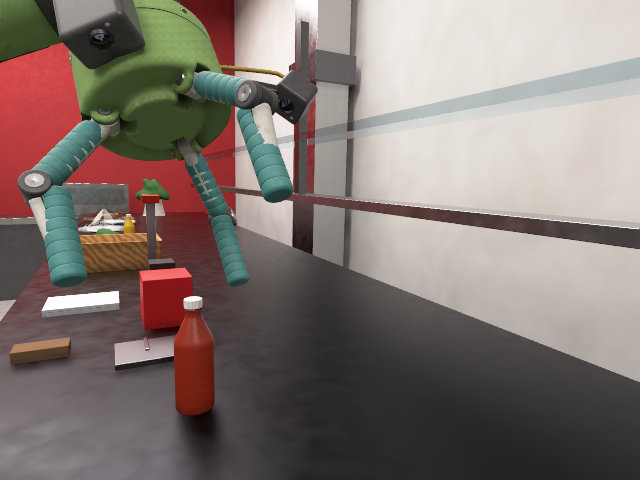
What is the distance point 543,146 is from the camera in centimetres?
181.3

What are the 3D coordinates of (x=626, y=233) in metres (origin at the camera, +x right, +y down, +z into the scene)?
(0.601, -0.013, 0.814)

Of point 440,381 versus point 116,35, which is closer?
point 116,35

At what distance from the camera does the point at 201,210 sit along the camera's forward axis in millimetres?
6109

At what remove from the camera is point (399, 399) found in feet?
2.831

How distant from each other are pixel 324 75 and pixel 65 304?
2263mm

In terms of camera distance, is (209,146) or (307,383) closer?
(307,383)

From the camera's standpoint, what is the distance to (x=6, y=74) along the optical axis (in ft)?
16.028

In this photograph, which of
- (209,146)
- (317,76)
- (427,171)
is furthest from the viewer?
(209,146)

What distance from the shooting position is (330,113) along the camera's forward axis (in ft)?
10.012

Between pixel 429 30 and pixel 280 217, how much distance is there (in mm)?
2685

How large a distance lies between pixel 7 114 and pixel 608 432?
6.242 metres

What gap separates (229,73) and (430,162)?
177.94 inches

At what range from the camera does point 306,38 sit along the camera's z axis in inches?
89.33

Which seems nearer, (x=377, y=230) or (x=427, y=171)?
(x=427, y=171)

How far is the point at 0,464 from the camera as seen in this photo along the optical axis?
644mm

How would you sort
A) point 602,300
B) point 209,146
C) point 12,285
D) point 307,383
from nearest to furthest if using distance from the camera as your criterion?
point 307,383, point 602,300, point 12,285, point 209,146

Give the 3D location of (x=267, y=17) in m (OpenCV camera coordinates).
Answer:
(-0.603, -2.554, 4.760)

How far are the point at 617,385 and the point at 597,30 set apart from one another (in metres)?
1.366

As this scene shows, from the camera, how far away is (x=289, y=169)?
437.8cm

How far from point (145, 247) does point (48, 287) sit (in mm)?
447

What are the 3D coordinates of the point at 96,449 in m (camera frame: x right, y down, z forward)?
(-0.369, 0.346, 0.684)

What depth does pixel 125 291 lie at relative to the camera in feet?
5.329
